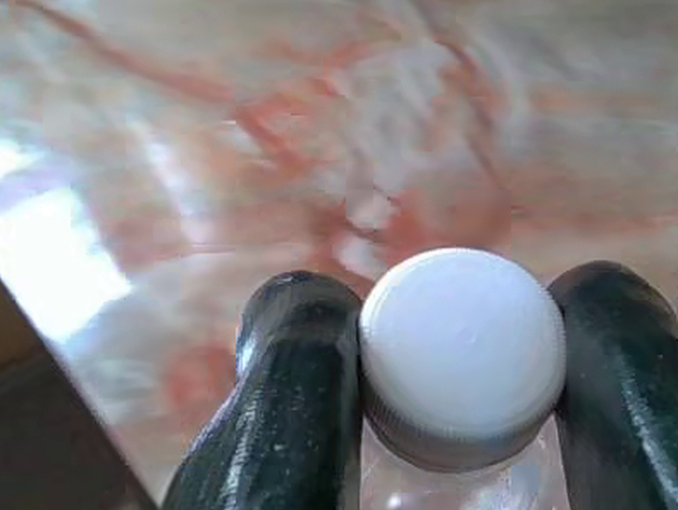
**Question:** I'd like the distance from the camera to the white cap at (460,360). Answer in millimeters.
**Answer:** Close to 88 millimeters.

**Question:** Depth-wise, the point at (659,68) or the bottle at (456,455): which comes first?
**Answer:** Looks like the bottle at (456,455).

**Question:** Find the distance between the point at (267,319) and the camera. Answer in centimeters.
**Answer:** About 9 centimeters.

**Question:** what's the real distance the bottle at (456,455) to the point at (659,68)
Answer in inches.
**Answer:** 18 inches

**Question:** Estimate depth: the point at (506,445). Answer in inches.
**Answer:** It's about 3 inches away.

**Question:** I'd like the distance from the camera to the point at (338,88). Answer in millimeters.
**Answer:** Roughly 494 millimeters from the viewpoint.

